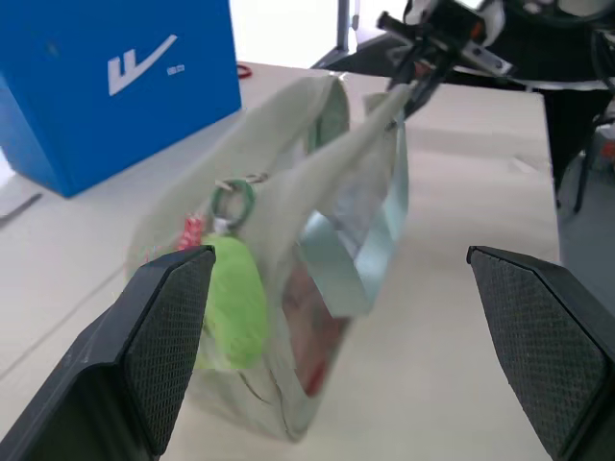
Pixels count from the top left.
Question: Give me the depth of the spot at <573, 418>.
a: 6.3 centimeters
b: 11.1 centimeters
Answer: a

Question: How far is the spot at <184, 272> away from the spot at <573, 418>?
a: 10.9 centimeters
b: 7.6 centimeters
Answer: b

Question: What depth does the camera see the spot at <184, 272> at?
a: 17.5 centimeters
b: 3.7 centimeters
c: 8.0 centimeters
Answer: c

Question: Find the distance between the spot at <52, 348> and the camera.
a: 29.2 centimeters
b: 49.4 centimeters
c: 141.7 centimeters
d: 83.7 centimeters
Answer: a

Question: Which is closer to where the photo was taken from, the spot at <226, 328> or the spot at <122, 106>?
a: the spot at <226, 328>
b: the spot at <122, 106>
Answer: a

